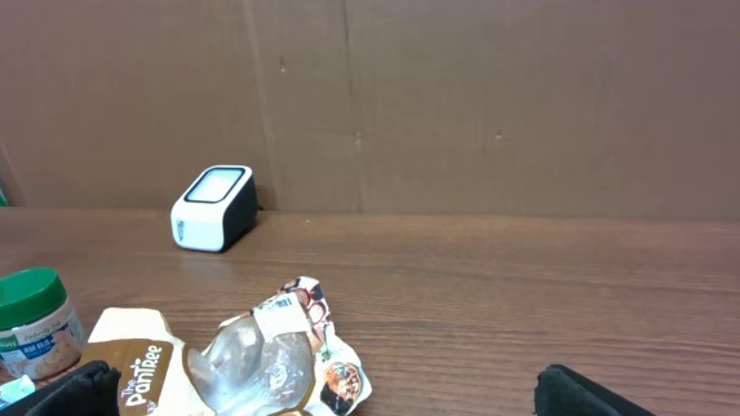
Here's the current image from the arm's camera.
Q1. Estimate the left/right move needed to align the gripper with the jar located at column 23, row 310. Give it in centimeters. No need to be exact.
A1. 27 centimeters left.

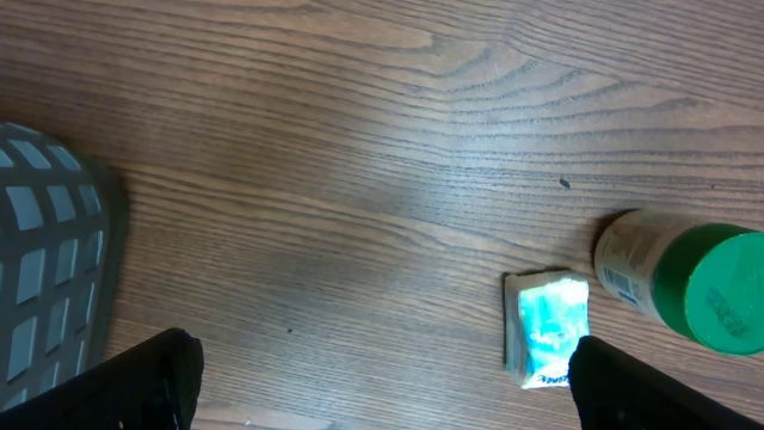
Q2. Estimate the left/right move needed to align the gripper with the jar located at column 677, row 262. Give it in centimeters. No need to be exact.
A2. 15 centimeters right.

